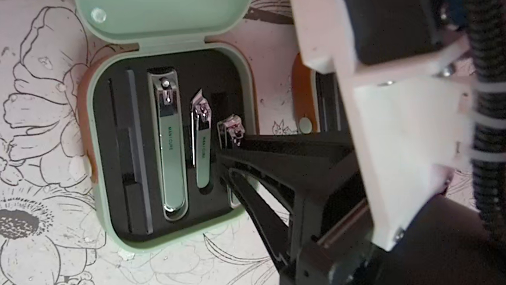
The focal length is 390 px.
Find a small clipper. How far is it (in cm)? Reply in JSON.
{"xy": [165, 81], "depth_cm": 22.5}
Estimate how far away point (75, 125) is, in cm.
21.9
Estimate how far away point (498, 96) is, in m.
0.111
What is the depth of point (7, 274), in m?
0.209
